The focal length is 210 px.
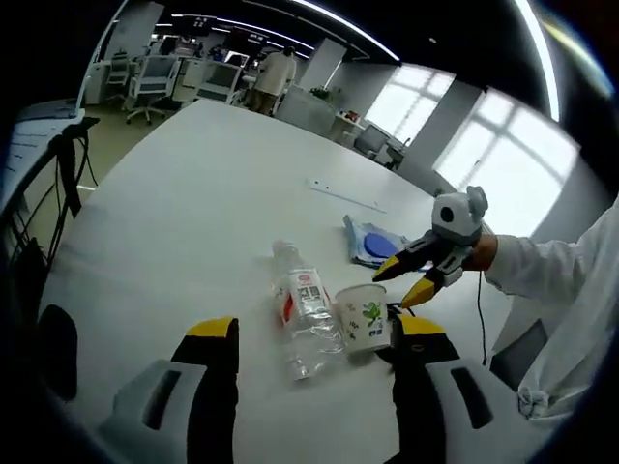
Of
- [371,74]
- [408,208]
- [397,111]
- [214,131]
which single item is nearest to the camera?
[214,131]

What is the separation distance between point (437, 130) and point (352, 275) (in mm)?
3266

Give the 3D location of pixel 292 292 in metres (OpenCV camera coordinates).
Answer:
(-0.024, 0.065, 0.206)

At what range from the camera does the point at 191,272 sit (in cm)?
20.9

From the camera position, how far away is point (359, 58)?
440.8 cm

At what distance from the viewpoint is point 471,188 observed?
23.1cm

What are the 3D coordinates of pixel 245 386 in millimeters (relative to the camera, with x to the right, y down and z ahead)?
(-70, 154, 148)

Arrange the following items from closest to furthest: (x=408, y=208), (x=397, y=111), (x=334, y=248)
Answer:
(x=334, y=248)
(x=408, y=208)
(x=397, y=111)

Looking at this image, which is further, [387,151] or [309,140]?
[387,151]

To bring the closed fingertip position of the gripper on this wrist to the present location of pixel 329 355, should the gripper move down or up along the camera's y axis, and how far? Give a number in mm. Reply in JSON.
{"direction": "down", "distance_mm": 77}

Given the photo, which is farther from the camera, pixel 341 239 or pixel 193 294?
pixel 341 239

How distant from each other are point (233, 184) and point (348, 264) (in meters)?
0.27

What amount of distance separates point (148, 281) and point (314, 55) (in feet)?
20.30

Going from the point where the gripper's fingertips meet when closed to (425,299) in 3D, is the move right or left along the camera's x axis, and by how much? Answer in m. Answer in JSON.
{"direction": "right", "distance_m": 0.140}

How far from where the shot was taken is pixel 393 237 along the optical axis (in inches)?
19.72

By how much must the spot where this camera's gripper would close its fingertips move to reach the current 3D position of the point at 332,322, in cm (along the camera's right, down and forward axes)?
(2.0, 4.7, 7.4)

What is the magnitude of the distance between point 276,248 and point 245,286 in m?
0.06

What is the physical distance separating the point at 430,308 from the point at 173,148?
0.69 metres

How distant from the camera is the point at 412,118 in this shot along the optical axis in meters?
3.03

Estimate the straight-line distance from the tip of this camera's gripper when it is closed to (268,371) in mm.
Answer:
118

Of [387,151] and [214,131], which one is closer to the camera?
[214,131]

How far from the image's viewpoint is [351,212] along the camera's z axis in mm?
523

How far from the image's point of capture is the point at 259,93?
7.136 ft

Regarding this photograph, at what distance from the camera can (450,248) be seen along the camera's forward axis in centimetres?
25.3

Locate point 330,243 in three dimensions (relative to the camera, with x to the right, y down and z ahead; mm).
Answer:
(27, 25, 383)

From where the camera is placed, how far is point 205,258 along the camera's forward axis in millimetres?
233

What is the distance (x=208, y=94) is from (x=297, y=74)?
4.16 m
